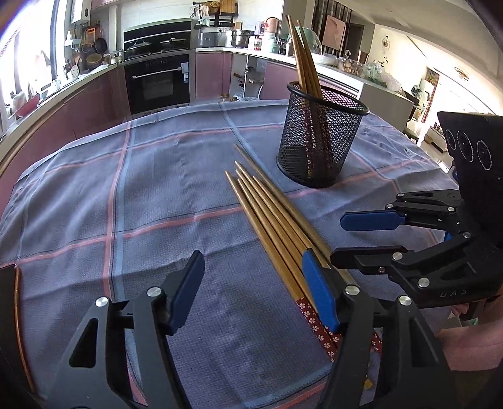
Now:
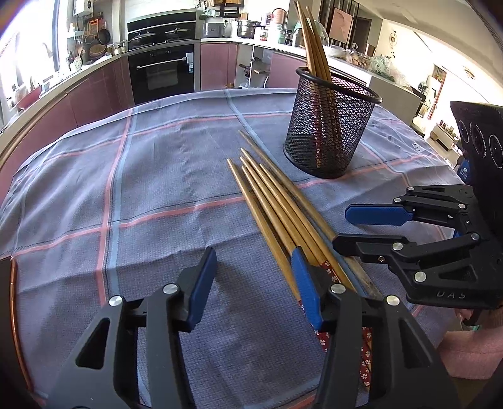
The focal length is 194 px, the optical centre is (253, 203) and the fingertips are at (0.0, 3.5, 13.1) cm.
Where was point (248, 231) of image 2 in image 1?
[244, 240]
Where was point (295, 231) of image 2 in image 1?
[287, 238]
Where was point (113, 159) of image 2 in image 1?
[115, 171]
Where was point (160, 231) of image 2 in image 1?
[162, 240]
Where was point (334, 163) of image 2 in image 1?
[325, 173]
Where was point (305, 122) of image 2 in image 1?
[296, 135]
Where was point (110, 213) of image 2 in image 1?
[113, 224]
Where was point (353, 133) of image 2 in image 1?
[342, 145]
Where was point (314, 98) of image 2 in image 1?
[305, 112]
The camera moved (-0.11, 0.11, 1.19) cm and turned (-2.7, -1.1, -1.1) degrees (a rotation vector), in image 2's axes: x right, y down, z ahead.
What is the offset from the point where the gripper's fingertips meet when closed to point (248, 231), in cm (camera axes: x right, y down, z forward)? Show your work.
Match in image 1: (244, 240)
Lens distortion: small
Without the rotation = (244, 240) rotated by (2.7, 1.1, 1.1) degrees = (247, 230)
Parallax in x = 247 − 248 = -1 px, too small to triangulate
Depth ≈ 14.3 cm
Right of the camera = (x − centre x) × depth ÷ focal length = (248 − 253) × 14.3 ÷ 194 = -0.4 cm
Down from the camera = (y − centre y) × depth ÷ focal length = (231 − 203) × 14.3 ÷ 194 = 2.1 cm
From the fingertips = (right, down, depth) − fingertips = (-0.4, 2.1, 14.3) − (0.0, 3.5, 13.1) = (-0.4, -1.4, 1.2) cm
Would the fingertips close on that exact spot? no
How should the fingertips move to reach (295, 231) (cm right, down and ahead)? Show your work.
Match in image 1: (287, 238)
Lens distortion: small
Without the rotation = (287, 238) rotated by (2.7, 1.1, 1.1) degrees = (290, 229)
Parallax in x = 290 − 295 = -5 px, too small to triangulate
Depth ≈ 14.2 cm
Right of the camera = (x − centre x) × depth ÷ focal length = (295 − 253) × 14.2 ÷ 194 = 3.1 cm
Down from the camera = (y − centre y) × depth ÷ focal length = (231 − 203) × 14.2 ÷ 194 = 2.0 cm
From the fingertips = (right, down, depth) − fingertips = (3.1, 2.0, 14.2) − (0.0, 3.5, 13.1) = (3.1, -1.5, 1.1) cm
Would the fingertips close on that exact spot? maybe
